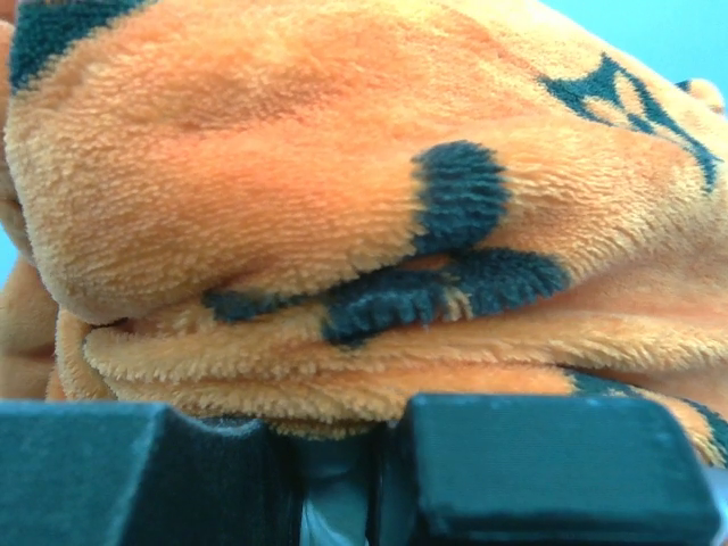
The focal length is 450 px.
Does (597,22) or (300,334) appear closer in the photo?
(300,334)

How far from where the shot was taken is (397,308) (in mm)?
74

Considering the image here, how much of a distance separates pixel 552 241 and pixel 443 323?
0.94 inches

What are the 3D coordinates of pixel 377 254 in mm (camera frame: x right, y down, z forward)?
(2, -4, 73)

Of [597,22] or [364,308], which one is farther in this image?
[597,22]

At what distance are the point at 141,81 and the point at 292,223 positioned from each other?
35mm

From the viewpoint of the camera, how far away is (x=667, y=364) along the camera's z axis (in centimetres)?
8.3

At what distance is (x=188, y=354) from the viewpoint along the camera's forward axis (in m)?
0.08

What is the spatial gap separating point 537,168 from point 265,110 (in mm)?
49

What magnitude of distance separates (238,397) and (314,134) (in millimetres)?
48

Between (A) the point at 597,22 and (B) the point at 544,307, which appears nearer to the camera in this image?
(B) the point at 544,307

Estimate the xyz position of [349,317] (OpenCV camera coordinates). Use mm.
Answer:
(-2, 7, 74)

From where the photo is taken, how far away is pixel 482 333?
0.255ft

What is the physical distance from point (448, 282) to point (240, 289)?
0.04 m

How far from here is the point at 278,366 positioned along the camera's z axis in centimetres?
7.4

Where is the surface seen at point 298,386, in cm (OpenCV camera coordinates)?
(-1.1, 1.8, 7.4)

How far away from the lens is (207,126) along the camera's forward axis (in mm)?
79

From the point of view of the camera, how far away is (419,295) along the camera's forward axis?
0.245ft

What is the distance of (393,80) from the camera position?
87 millimetres

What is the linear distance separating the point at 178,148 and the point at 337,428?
0.06 metres

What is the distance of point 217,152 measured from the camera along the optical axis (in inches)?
3.05
